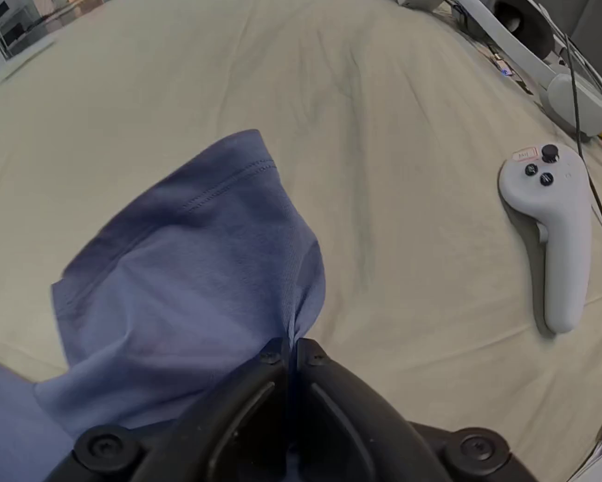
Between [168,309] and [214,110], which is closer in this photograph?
[168,309]

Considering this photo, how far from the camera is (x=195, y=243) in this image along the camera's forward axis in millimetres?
124

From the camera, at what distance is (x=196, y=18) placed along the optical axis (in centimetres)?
23.8

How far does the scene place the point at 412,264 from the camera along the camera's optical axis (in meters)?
0.13

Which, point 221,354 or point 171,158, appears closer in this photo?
point 221,354

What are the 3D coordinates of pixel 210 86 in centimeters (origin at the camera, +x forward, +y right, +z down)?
(17.4, -7.1, -12.0)

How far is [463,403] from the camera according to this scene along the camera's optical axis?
3.93 inches

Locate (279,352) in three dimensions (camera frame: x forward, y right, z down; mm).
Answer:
(91, -8, 41)

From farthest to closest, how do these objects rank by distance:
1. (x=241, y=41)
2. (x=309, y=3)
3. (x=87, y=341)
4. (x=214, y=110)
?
(x=309, y=3) → (x=241, y=41) → (x=214, y=110) → (x=87, y=341)

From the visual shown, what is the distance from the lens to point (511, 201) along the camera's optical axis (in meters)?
0.14

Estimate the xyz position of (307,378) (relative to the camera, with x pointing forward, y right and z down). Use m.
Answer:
(0.078, 0.002, 0.044)

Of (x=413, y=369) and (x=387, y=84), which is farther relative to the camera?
(x=387, y=84)

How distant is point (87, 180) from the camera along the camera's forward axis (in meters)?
0.14

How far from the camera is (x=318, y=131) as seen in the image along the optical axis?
0.513 feet

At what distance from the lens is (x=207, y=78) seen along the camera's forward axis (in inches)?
7.04

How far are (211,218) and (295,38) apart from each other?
0.21m

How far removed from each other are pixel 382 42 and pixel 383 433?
0.989ft

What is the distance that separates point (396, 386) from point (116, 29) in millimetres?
538

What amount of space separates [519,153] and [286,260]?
194mm

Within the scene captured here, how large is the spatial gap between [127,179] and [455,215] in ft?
0.67

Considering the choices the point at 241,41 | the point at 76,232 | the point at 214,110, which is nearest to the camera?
the point at 76,232

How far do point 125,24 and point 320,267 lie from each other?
47.5cm

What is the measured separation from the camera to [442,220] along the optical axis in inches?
5.33
